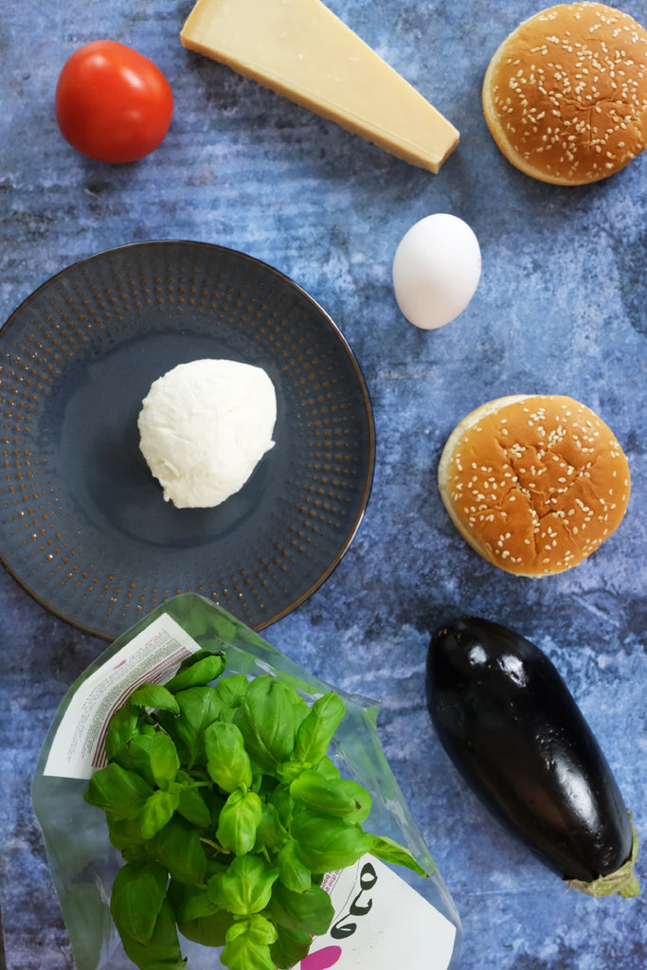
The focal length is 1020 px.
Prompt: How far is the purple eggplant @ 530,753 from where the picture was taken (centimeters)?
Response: The camera is 50.4 cm from the purple eggplant @ 530,753.

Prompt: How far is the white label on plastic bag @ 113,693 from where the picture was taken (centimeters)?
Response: The camera is 42.5 cm from the white label on plastic bag @ 113,693.

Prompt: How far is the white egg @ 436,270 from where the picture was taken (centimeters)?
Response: The camera is 50.2 cm from the white egg @ 436,270.

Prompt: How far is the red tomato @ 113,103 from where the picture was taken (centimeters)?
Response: The camera is 50.3 cm from the red tomato @ 113,103.

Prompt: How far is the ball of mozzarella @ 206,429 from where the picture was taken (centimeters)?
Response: The camera is 48.9 cm from the ball of mozzarella @ 206,429.

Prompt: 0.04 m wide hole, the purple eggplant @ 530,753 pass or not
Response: no

